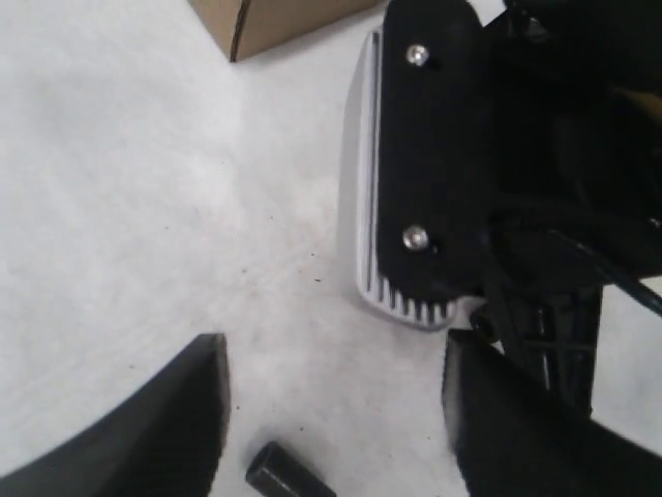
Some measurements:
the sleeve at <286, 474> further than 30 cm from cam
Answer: no
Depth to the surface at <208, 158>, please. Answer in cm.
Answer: 23.9 cm
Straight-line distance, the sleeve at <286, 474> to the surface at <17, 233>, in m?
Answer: 0.141 m
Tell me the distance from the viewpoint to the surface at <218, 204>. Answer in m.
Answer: 0.234 m
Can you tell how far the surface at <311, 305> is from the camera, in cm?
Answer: 23.5 cm
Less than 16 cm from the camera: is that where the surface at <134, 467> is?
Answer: yes
